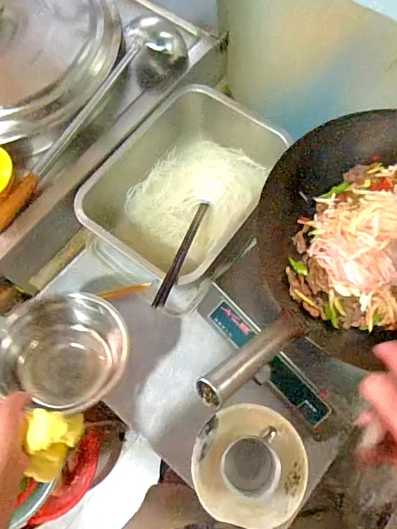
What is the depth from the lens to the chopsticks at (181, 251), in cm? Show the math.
Opposite edges: (207, 202), (156, 308)
Actual size parallel to the image plane: about 20.1 cm
Size in the image = sqrt((207 - 156)^2 + (308 - 202)^2) = 118 px
Focal length: about 400 px
Distance = focal length * actual size / size in the image = 400 * 20.1 / 118 = 68.1 cm
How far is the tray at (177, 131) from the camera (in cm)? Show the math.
Opposite edges: (241, 106), (111, 267)
Actual size parallel to the image plane: about 39.9 cm
Size in the image = sqrt((241 - 111)^2 + (267 - 106)^2) = 207 px
Distance = focal length * actual size / size in the image = 400 * 39.9 / 207 = 77.1 cm
